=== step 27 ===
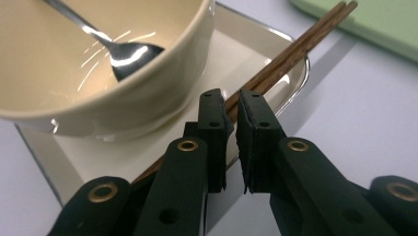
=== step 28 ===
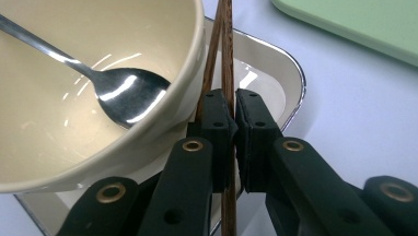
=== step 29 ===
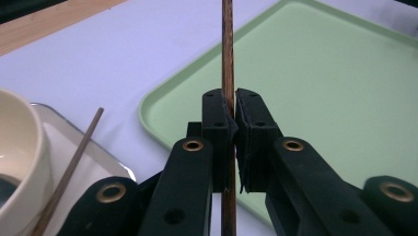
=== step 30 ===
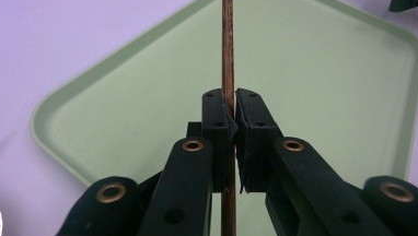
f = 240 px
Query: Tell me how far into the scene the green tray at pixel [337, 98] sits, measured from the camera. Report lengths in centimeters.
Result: 24.3
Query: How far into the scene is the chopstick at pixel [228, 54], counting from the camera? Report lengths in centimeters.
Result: 12.0
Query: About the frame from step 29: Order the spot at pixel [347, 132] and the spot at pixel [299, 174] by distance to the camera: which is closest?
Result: spot at pixel [299, 174]
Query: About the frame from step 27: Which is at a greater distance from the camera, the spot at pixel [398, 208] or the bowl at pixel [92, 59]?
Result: bowl at pixel [92, 59]
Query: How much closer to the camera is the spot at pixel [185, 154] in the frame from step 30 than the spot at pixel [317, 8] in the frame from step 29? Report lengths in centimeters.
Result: 34.0
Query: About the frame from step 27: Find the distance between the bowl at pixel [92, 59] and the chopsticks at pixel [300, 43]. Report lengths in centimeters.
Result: 13.9
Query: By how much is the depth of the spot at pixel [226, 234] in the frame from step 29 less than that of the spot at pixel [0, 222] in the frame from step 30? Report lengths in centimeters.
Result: 4.6
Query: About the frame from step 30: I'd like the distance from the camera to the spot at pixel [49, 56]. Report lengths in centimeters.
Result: 23.0
